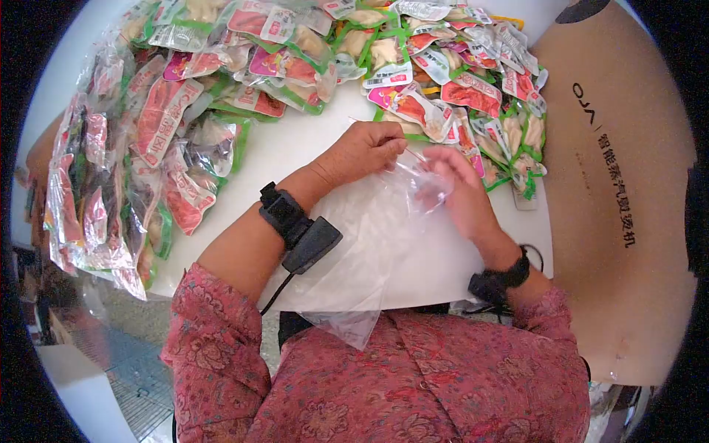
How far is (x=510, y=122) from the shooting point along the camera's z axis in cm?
31.9

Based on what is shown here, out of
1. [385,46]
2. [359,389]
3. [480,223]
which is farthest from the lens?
[385,46]

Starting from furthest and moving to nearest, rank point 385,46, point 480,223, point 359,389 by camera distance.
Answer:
point 385,46
point 480,223
point 359,389

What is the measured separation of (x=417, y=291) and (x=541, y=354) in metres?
0.197

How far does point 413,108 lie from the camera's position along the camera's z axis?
31.3 cm

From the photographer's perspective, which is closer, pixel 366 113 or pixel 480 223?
pixel 480 223

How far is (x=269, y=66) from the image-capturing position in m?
0.232

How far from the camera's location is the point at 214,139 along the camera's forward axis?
0.788ft

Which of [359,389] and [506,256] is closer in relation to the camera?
[359,389]

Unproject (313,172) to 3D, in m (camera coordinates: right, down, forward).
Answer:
(-0.049, -0.054, 0.243)

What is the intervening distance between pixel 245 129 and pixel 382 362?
0.349 m

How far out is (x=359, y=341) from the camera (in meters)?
0.224

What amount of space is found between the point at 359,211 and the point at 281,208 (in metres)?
0.099

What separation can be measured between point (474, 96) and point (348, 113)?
229 millimetres

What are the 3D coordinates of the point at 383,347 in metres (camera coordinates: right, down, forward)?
(0.035, 0.172, 0.273)

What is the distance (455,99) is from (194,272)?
1.459 ft

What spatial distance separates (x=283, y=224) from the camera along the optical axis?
231mm

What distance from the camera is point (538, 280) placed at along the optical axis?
0.251 m

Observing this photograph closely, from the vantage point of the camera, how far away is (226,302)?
0.615 ft

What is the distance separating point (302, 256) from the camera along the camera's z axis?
0.802 ft

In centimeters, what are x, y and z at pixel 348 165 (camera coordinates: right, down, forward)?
(-1.1, -6.2, 24.5)

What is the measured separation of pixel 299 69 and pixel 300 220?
21.3 centimetres
